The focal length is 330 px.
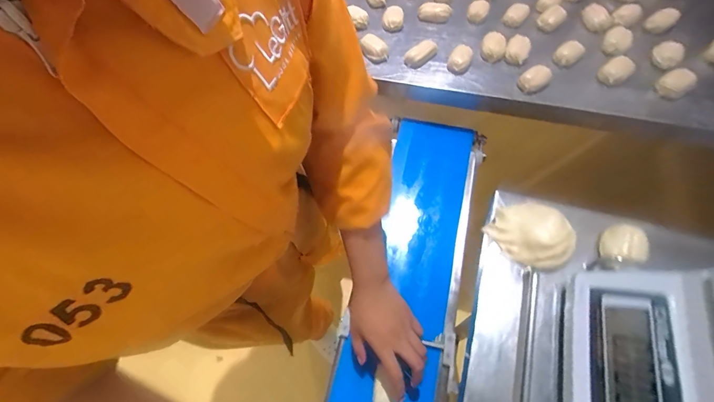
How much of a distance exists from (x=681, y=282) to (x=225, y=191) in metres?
0.38

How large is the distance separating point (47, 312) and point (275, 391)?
1232 millimetres

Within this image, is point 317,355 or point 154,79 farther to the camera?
point 317,355

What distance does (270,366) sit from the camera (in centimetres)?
127.2

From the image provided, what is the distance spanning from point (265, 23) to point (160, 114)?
9.2cm

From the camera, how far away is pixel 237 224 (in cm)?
22.5

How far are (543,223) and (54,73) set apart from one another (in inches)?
16.89

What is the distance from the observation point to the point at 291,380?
4.062 ft

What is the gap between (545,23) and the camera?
718 mm

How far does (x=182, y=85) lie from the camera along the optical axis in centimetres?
17.2

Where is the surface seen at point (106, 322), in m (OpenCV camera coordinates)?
(-0.146, 0.071, 0.193)

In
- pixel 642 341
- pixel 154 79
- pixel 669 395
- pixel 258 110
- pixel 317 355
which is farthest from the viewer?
pixel 317 355

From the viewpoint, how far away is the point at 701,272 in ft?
0.91

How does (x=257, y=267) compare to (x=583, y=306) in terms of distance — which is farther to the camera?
(x=583, y=306)

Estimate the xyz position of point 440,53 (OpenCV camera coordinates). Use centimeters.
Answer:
(17.6, -30.8, 69.3)

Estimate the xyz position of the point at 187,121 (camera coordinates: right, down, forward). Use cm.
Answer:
(-9.3, -4.4, 18.2)

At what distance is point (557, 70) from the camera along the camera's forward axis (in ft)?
2.20

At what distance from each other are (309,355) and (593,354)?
1.15 metres

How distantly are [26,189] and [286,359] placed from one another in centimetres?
128.9

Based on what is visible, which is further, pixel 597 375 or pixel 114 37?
pixel 597 375

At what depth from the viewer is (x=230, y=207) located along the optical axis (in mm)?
214

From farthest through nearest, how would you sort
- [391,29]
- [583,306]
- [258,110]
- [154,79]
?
[391,29]
[583,306]
[258,110]
[154,79]

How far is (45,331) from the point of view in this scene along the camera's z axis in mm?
176
